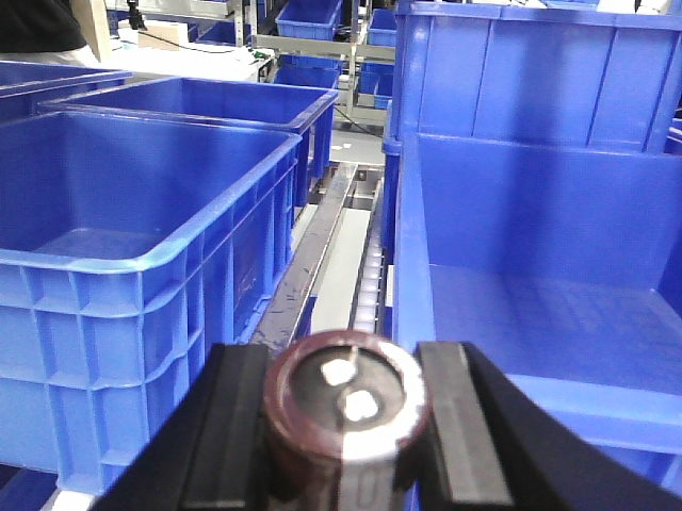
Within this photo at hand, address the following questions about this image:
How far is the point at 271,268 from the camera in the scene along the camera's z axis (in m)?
0.588

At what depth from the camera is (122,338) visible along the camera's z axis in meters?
0.295

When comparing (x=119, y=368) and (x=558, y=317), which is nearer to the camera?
(x=119, y=368)

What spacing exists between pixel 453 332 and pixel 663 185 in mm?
293

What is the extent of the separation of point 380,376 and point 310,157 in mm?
897

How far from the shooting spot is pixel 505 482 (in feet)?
0.240

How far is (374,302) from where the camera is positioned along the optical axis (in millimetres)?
642

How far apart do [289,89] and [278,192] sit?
0.536m

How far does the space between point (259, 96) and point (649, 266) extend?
0.761 metres

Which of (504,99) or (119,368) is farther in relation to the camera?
(504,99)

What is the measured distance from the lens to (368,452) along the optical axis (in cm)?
7.4

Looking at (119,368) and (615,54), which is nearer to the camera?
(119,368)

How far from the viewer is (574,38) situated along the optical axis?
58.4cm

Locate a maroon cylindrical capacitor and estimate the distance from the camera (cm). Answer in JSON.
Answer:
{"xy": [347, 416], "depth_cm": 7.9}

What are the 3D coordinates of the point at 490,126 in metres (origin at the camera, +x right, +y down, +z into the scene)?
(0.179, -0.134, 0.636)

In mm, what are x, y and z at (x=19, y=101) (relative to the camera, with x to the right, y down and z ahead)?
(-450, -190, 743)

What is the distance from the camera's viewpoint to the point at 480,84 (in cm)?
61.9

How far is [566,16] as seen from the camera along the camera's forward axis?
57.5 cm
